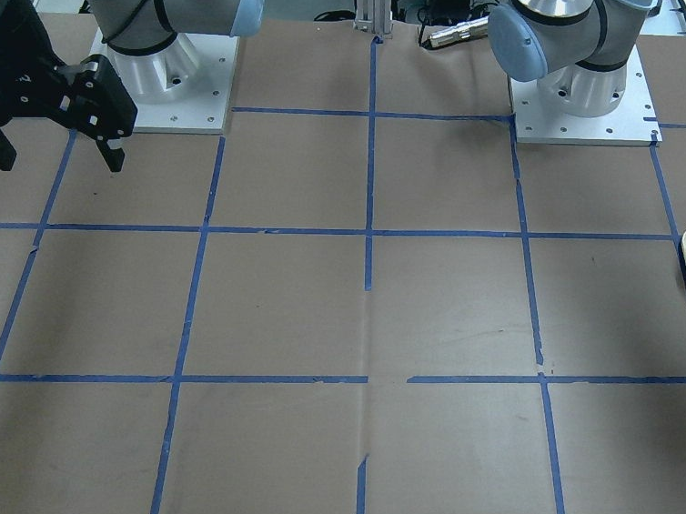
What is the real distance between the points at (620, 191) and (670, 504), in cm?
49.2
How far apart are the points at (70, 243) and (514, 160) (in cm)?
70.1
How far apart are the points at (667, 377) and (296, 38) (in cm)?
86.7
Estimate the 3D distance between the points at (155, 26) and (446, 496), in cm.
79.6
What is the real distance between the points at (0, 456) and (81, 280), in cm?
25.3
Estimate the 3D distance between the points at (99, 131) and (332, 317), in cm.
45.5
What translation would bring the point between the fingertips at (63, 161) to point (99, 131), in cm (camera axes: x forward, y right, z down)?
-4.6, 5.4, -1.4
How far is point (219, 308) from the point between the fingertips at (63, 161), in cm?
38.4
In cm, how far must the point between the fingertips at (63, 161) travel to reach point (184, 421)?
38.7
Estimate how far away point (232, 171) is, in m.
1.020
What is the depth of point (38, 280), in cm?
90.4
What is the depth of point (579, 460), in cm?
81.2
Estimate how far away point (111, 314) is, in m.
0.879
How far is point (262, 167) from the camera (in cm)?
102.7
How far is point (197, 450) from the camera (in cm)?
79.7
